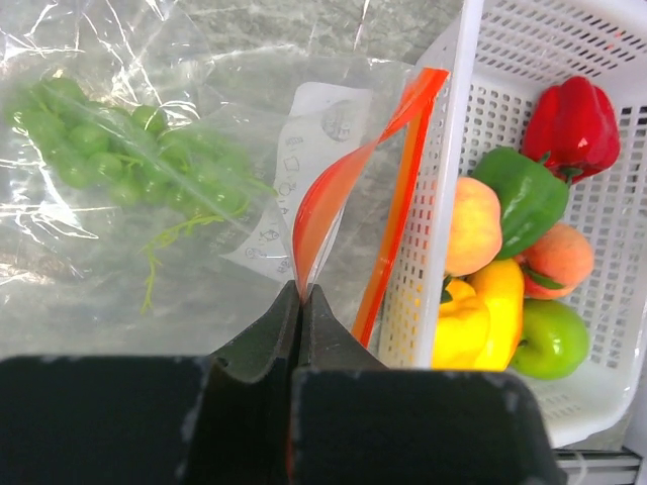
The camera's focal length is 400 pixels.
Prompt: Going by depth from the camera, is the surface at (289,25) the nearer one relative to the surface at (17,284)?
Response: no

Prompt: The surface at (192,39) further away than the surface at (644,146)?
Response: no

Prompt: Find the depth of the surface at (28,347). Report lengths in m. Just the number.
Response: 0.256

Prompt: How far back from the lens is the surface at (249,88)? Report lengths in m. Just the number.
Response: 0.286

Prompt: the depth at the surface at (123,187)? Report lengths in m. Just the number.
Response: 0.262

